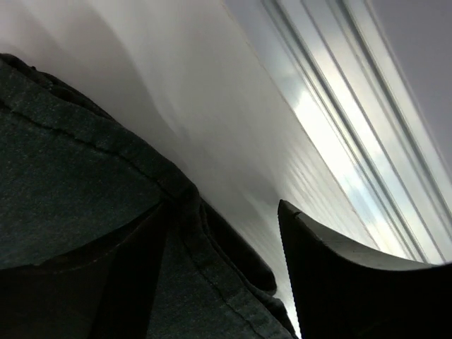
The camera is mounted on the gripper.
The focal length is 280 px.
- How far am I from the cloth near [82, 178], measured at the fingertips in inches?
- ~3 inches
